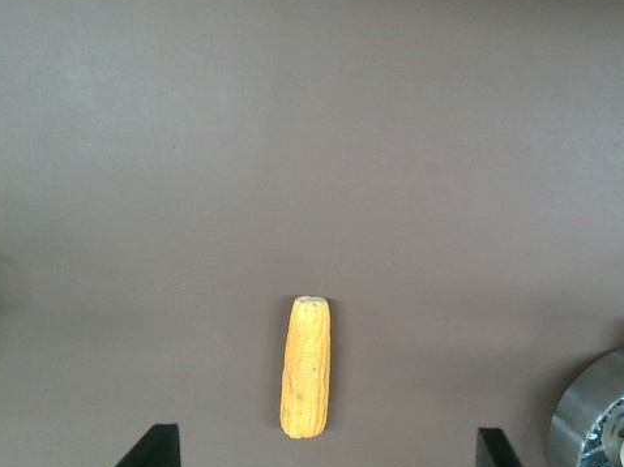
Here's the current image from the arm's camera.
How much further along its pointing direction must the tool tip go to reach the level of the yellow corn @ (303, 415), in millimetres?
roughly 355 mm
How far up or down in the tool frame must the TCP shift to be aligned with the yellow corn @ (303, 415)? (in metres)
0.152 m down
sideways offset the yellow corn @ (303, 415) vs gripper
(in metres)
0.052 m to the left
